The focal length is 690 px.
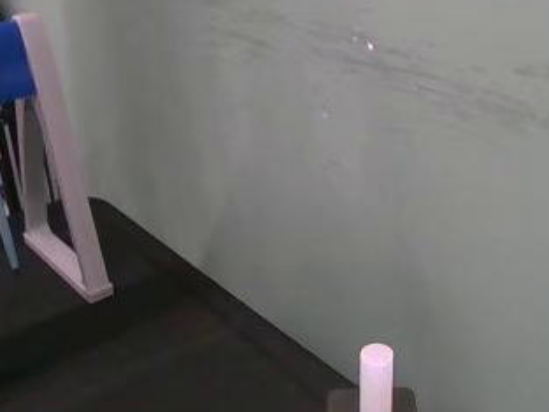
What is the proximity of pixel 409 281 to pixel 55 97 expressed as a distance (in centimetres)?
50.7

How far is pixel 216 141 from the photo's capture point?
1206 mm

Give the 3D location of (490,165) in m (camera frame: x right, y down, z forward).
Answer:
(0.238, -0.045, 0.746)

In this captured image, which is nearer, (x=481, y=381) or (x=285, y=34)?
(x=481, y=381)

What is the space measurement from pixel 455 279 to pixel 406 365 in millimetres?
197

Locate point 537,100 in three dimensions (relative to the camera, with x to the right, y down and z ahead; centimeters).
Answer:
(26.5, -10.6, 67.2)

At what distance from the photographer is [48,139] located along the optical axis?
2.219ft

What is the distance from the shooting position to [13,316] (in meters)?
0.700

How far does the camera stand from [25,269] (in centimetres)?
77.8

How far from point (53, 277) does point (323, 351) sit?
20.75 inches

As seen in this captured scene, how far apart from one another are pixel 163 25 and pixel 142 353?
74.2cm

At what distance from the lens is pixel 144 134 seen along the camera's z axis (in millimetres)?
1428

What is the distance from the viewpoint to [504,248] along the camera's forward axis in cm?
76.9

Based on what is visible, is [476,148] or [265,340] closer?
[265,340]

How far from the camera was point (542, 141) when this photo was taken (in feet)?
2.236

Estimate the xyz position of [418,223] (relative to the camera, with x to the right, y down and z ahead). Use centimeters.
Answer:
(18.3, 2.2, 86.8)

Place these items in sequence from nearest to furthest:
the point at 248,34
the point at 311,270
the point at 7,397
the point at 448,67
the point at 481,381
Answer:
the point at 7,397 → the point at 448,67 → the point at 481,381 → the point at 248,34 → the point at 311,270

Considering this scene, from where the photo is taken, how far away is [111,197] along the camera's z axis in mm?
1689

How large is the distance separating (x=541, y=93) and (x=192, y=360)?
0.421m

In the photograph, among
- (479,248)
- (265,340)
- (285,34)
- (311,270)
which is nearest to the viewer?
(265,340)

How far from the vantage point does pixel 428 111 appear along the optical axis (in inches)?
31.18

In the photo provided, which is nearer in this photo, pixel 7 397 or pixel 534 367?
pixel 7 397

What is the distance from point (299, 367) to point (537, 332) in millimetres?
317
